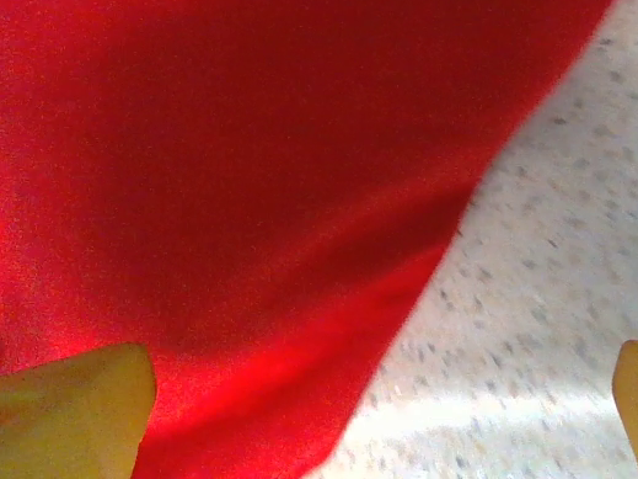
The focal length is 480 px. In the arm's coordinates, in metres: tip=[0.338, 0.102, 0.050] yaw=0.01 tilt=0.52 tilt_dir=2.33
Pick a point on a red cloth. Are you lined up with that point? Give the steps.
Red cloth: at (228, 110)
Going straight down, the gripper lands at: (433, 306)
Offset right in the image ≈ -0.054 m
Offset up in the image ≈ 0.054 m
Image right, in the arm's axes = (cos(yaw), sin(yaw)) = (cos(0.01), sin(0.01)) = (1.000, 0.010)
Image up, in the arm's axes = (-sin(yaw), cos(yaw)) = (-0.010, 1.000)
Move = offset right × image right + offset up × image up = -0.054 × (1.000, 0.010) + 0.054 × (-0.010, 1.000) = (-0.055, 0.053) m
Target = tip + move = (0.338, 0.102) + (-0.055, 0.053) = (0.283, 0.155) m
Length of the move = √((-0.055)² + 0.053²) = 0.076 m
Lined up (within 0.02 m)? 0.076 ≥ 0.02, so no
